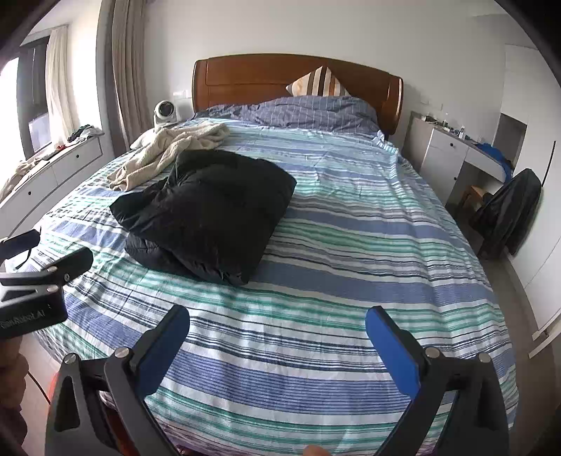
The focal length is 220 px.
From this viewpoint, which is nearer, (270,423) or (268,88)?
(270,423)

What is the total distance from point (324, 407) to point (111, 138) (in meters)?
2.52

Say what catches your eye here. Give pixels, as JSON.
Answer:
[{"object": "desk", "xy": [452, 151]}, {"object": "dark-draped chair", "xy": [508, 210]}]

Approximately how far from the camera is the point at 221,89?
147.8 cm

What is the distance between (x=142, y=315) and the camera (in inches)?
11.69

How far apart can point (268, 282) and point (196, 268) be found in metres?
0.12

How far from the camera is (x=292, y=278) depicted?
380 mm

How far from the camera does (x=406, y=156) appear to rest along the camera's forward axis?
1.62m

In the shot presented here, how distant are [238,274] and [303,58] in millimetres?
1790

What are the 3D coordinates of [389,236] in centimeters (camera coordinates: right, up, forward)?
(28.3, 1.6, 48.6)

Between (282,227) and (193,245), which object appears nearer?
(193,245)

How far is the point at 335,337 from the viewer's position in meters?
0.30

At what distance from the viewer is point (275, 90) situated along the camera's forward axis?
143.3 cm

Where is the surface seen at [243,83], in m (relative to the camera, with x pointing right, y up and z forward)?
(-0.270, 1.326, 1.427)

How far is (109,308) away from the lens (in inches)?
11.51

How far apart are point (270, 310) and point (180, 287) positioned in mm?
164

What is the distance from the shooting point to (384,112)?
140.2cm

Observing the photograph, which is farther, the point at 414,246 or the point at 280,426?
the point at 414,246
